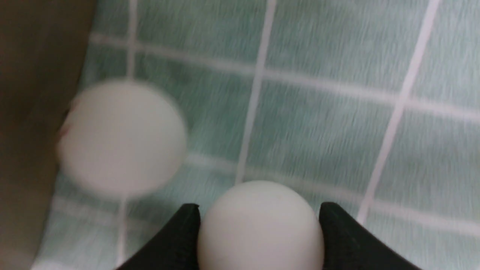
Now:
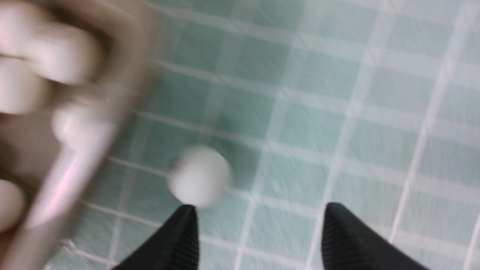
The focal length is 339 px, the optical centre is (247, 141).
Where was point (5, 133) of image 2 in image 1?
out of view
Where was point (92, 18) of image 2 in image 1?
out of view
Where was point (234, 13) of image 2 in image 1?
out of view
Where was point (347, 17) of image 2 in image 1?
out of view
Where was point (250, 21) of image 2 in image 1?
out of view
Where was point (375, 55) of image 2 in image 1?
out of view
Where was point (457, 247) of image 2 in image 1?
out of view
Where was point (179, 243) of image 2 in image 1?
on the gripper
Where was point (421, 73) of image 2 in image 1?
out of view
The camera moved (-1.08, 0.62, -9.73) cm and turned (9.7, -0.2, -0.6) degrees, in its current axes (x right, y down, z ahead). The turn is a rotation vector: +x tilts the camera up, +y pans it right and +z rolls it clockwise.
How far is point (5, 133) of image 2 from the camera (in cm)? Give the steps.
In image 1: out of view, so can't triangulate
Depth by eye ≈ 26.3 cm
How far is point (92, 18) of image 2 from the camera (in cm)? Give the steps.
In image 1: out of view, so can't triangulate
Depth by eye ≈ 23.8 cm
